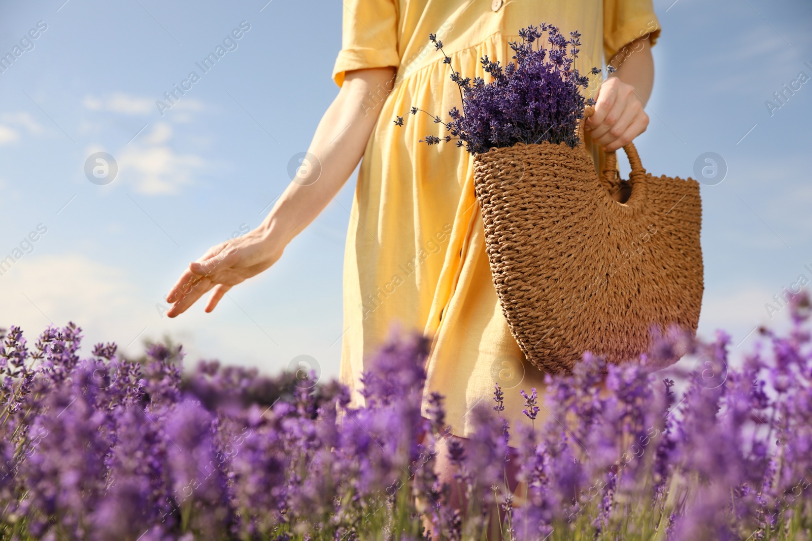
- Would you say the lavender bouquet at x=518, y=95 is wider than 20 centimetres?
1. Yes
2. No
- 1
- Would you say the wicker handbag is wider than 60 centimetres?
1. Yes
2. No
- 2
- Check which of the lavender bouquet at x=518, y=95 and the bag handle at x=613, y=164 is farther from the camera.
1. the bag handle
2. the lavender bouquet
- 1
